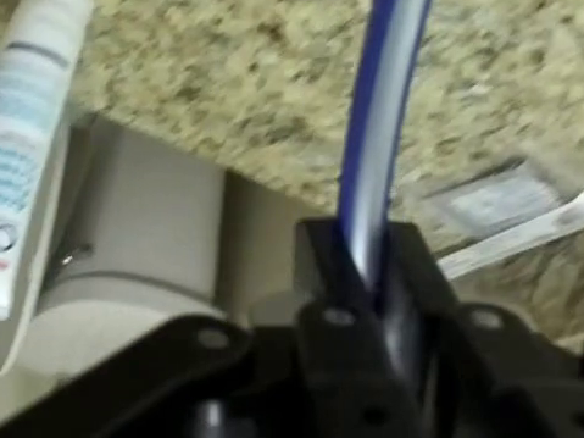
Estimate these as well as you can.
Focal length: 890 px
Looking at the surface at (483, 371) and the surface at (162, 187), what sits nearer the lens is the surface at (483, 371).
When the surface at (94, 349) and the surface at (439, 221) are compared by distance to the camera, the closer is the surface at (439, 221).
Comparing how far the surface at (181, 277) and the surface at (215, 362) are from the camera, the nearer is the surface at (215, 362).
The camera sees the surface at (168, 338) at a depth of 11.9 centimetres.
